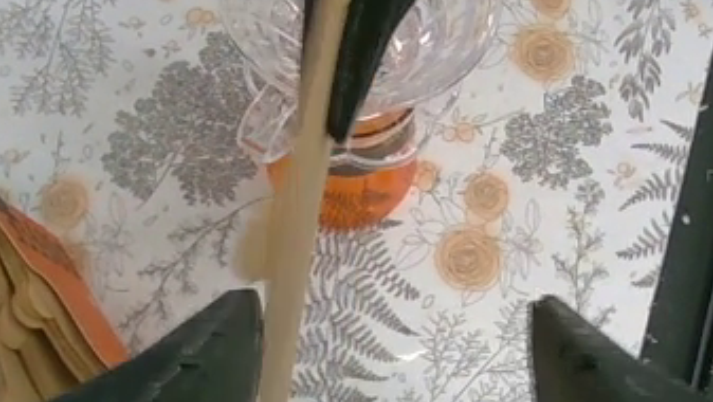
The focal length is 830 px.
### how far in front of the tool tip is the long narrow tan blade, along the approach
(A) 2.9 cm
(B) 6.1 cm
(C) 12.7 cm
A

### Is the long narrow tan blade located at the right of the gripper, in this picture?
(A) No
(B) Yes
A

